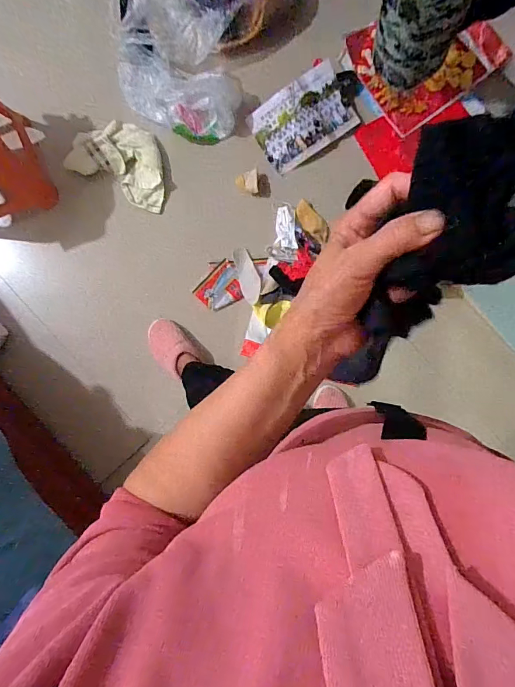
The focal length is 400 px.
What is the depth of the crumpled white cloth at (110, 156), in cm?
118.8
